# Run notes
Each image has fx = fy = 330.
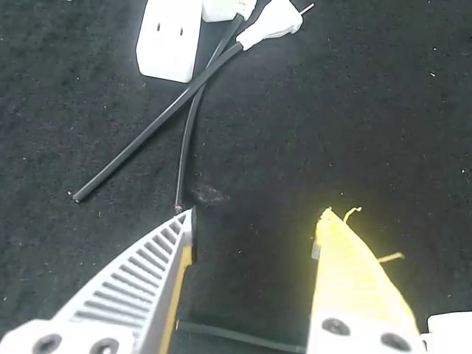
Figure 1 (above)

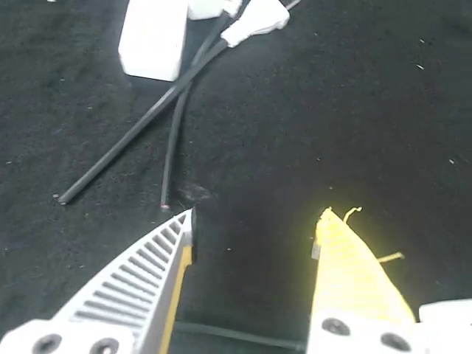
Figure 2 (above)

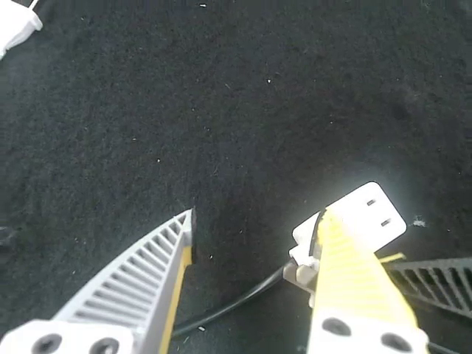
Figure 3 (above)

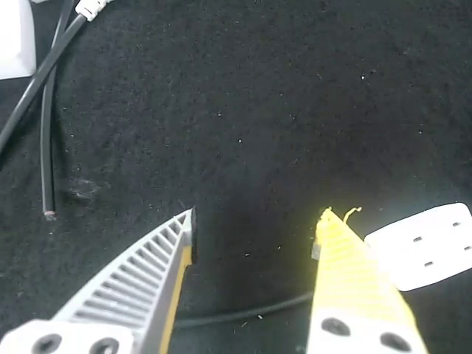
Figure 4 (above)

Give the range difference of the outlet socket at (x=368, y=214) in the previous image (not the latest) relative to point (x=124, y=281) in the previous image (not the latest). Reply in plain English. by 7.1 cm
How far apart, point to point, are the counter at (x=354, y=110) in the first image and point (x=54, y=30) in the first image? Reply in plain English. They're about 18.0 cm apart.
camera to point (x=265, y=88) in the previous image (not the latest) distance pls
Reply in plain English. Maybe 20.3 cm.
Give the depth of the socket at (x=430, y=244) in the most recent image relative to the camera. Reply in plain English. Looks like 15.5 cm.
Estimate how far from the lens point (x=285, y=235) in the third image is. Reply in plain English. Close to 17.7 cm.
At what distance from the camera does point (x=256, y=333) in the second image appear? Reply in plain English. Estimated at 16.7 cm.
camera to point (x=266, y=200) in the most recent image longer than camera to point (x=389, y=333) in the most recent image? yes
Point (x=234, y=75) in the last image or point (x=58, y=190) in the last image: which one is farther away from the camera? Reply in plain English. I think point (x=234, y=75) in the last image.
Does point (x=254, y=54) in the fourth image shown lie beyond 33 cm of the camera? no
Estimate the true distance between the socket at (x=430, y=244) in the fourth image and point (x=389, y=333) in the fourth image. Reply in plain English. Approximately 10.3 cm.
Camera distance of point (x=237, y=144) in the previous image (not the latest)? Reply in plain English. It's about 19.0 cm away.
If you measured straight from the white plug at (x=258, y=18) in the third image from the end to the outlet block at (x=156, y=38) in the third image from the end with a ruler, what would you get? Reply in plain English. approx 6.8 cm
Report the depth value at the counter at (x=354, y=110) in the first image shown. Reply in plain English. Depth: 20.5 cm.
